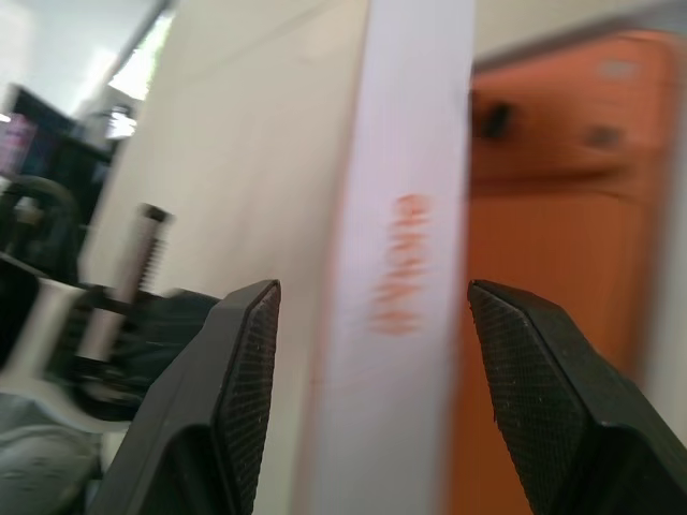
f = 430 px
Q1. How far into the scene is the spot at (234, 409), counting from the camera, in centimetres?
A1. 6.3 cm

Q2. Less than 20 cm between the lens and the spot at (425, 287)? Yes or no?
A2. yes

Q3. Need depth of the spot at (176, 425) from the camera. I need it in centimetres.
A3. 5.7 cm

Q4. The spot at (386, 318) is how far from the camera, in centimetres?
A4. 8.5 cm

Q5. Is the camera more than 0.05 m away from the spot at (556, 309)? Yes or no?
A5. yes

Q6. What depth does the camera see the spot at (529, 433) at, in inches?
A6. 2.8 in

